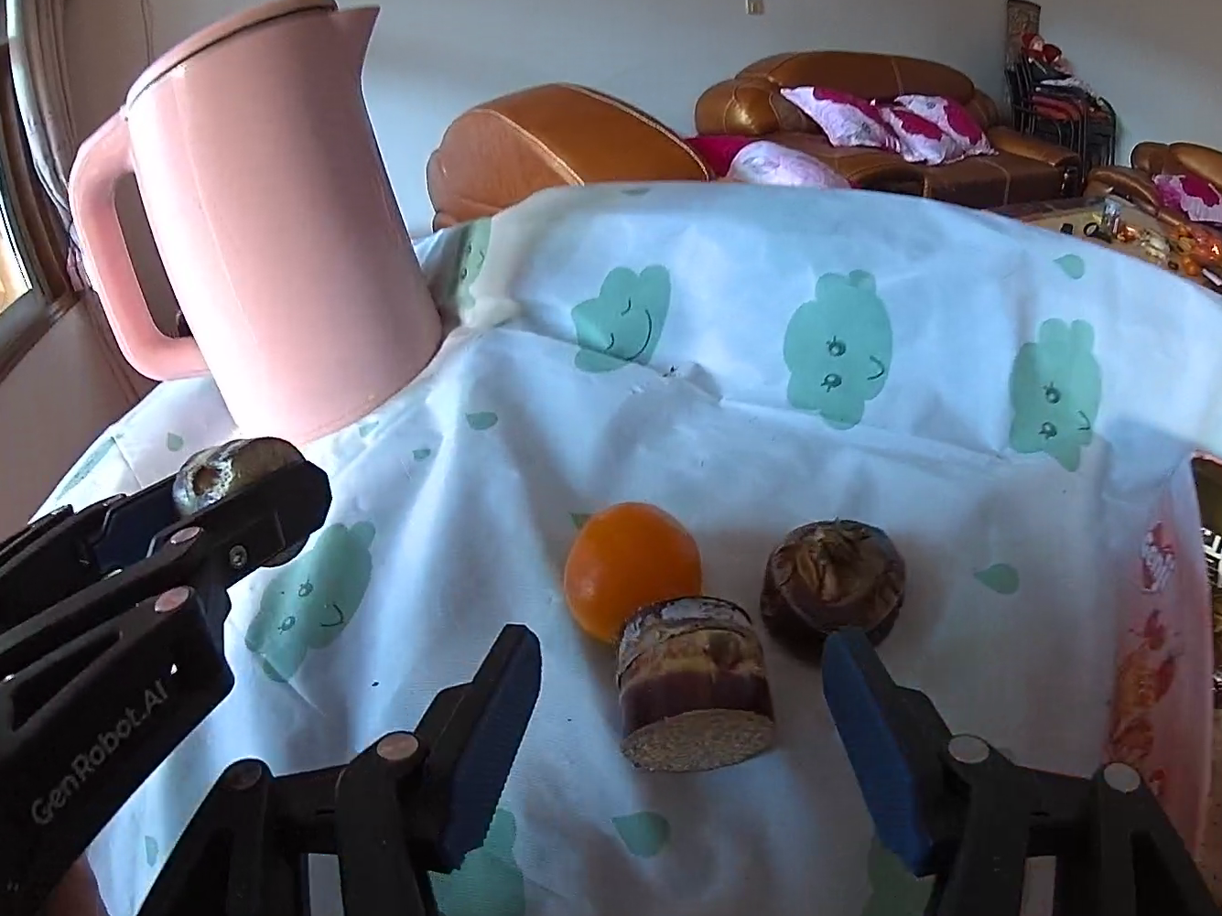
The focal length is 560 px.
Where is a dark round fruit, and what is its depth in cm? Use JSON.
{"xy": [832, 587], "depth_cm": 13.3}
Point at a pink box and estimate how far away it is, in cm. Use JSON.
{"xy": [1147, 666], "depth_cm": 10.2}
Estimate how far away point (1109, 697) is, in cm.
11.7
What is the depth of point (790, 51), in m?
2.10
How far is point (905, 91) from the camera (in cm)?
217.5
